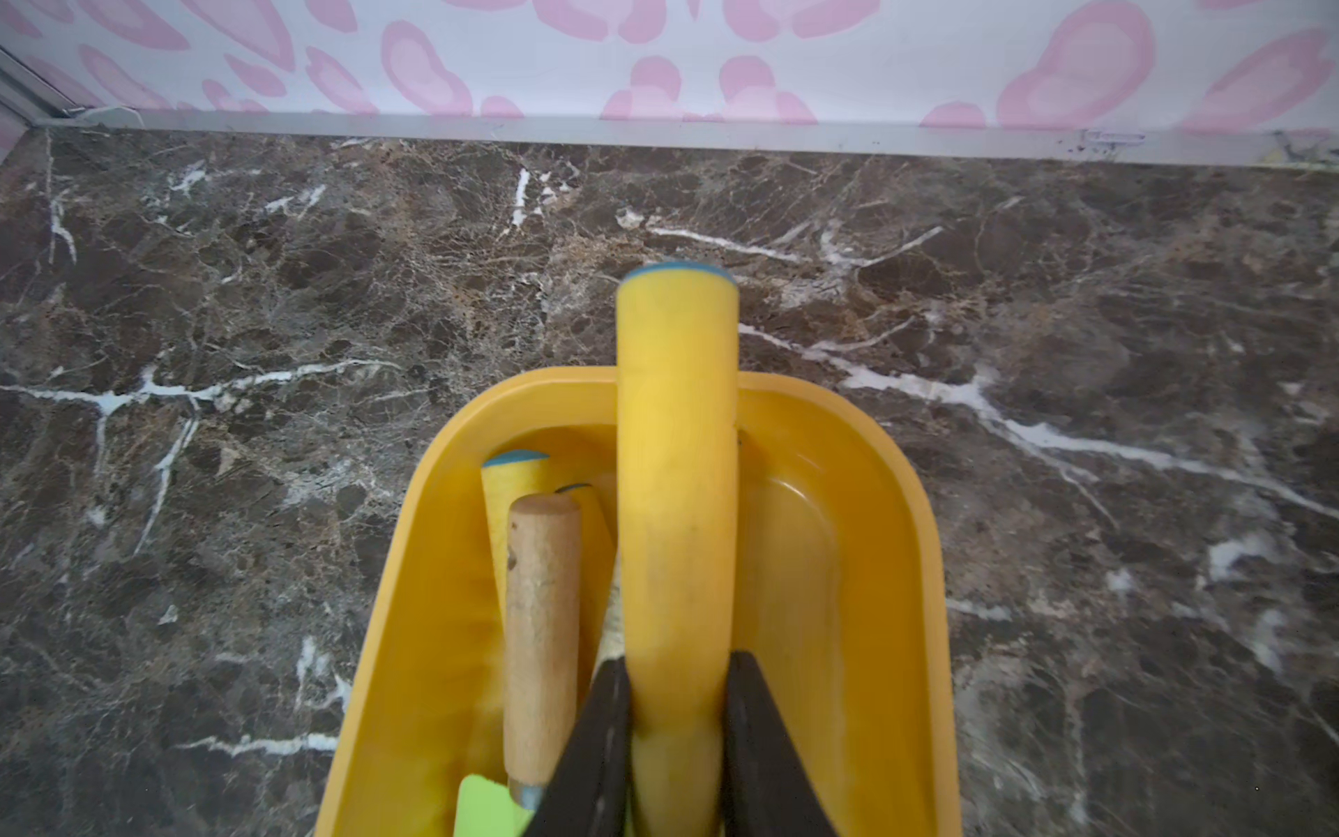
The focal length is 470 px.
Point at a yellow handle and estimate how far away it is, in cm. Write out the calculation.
Pixel: (676, 300)
Edges: (619, 550), (735, 550)
Size in the image = 735 - 619 = 116 px
Physical size ≈ 2.1 cm
Depth = focal length · physical size / size in the image = 470 · 2.1 / 116 = 8.5 cm
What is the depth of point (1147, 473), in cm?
18.1
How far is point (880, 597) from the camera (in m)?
0.152
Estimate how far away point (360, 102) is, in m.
0.347
